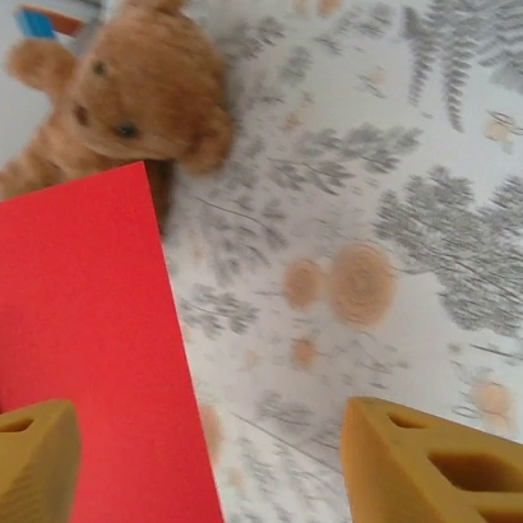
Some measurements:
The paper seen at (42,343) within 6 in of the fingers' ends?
yes
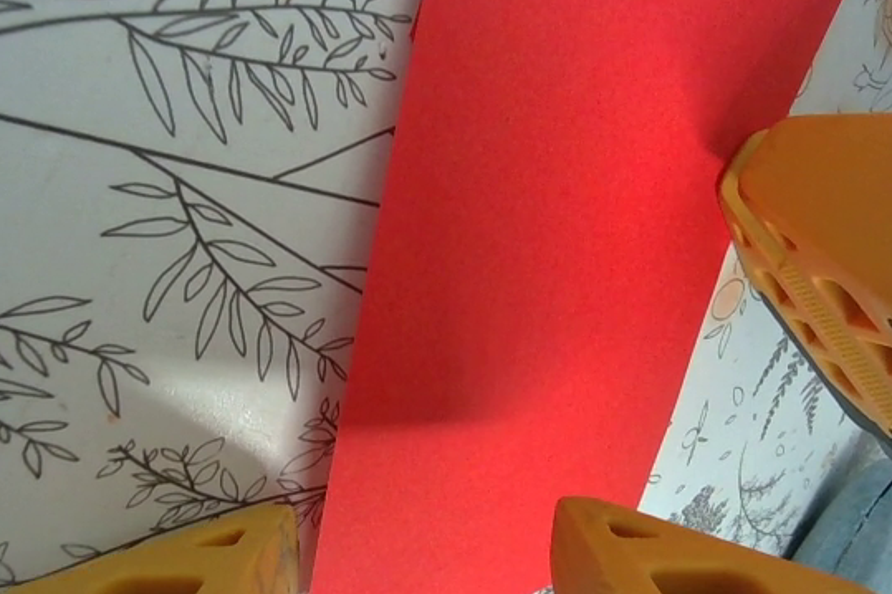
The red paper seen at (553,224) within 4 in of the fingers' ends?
yes
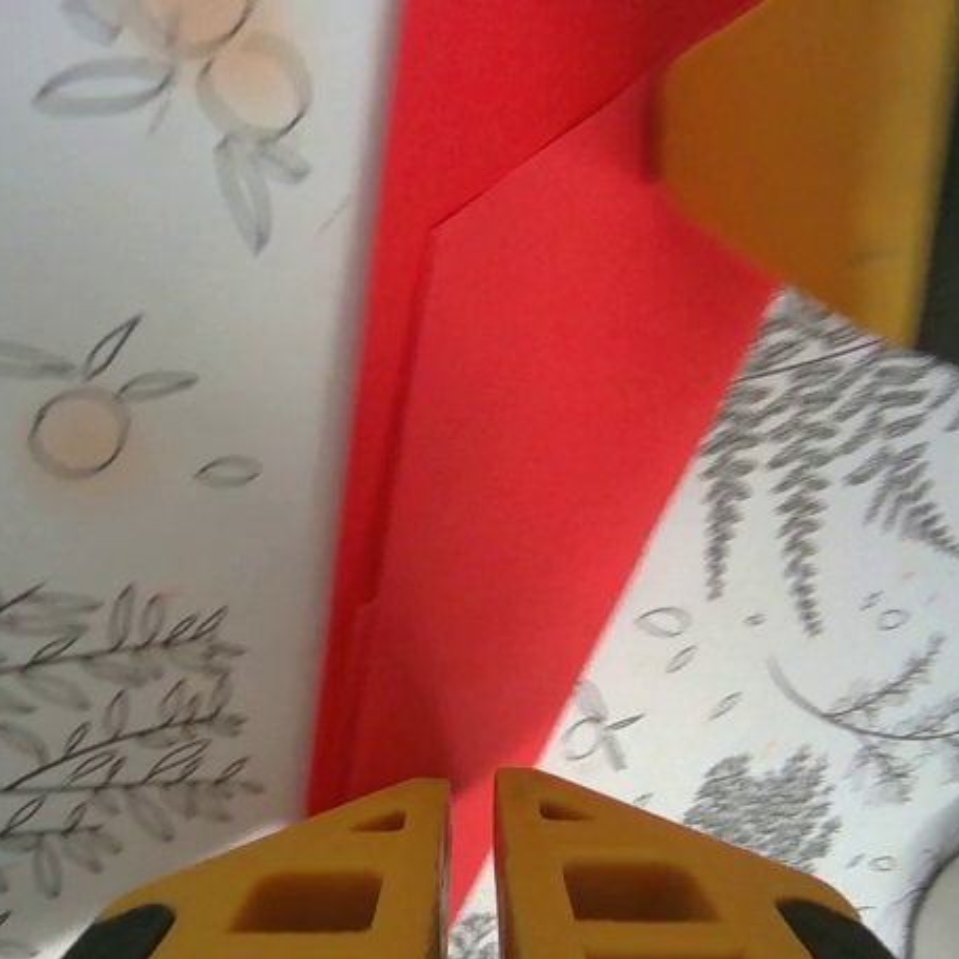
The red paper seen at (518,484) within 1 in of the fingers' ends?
no
